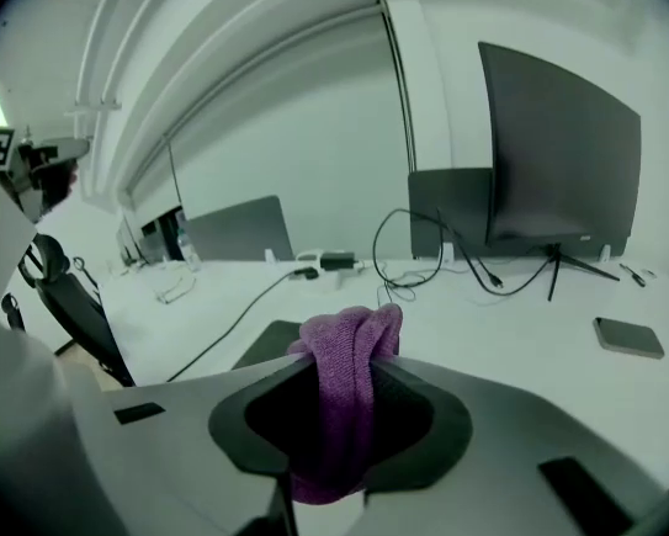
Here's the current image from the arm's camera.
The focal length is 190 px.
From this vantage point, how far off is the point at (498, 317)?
0.269 metres

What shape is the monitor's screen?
Wide, rounded-off rectangle

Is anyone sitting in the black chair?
No, the chair is empty.

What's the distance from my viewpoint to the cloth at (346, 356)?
0.094 metres

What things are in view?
Purple cloth, gripper, monitor, desk, cables, chair, bottle, dividers

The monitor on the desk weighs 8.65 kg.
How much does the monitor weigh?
8.65 kg

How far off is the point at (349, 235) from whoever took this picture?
0.857 metres

